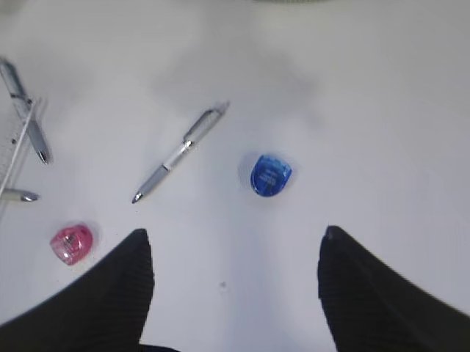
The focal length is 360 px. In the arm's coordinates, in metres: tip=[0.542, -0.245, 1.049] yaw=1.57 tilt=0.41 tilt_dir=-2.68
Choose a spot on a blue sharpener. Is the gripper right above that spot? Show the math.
Blue sharpener: at (269, 174)
Where the gripper would land: (273, 172)
Error right in the image ~ -0.005 m
Error up in the image ~ -0.002 m
Image right, in the arm's axes = (cos(yaw), sin(yaw)) = (cos(1.57), sin(1.57)) = (0.001, 1.000)
Image up, in the arm's axes = (-sin(yaw), cos(yaw)) = (-1.000, 0.001)
Move = error right * image right + error up * image up = -0.005 * (0.001, 1.000) + (-0.002) * (-1.000, 0.001) = (0.002, -0.005) m
Target = tip + move = (0.542, -0.245) + (0.002, -0.005) = (0.544, -0.250) m
Length of the move = sqrt(0.002**2 + (-0.005)**2) = 0.005 m
Lined up (within 0.02 m)? 0.005 < 0.02, so yes
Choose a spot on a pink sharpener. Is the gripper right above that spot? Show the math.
Pink sharpener: at (72, 243)
Where the gripper would land: (273, 172)
Error right in the image ~ -0.217 m
Error up in the image ~ -0.078 m
Image right, in the arm's axes = (cos(yaw), sin(yaw)) = (cos(1.57), sin(1.57)) = (0.001, 1.000)
Image up, in the arm's axes = (-sin(yaw), cos(yaw)) = (-1.000, 0.001)
Move = error right * image right + error up * image up = -0.217 * (0.001, 1.000) + (-0.078) * (-1.000, 0.001) = (0.078, -0.217) m
Target = tip + move = (0.542, -0.245) + (0.078, -0.217) = (0.620, -0.462) m
Length of the move = sqrt(0.078**2 + (-0.217)**2) = 0.231 m
Lined up (within 0.02 m)? 0.231 >= 0.02, so no
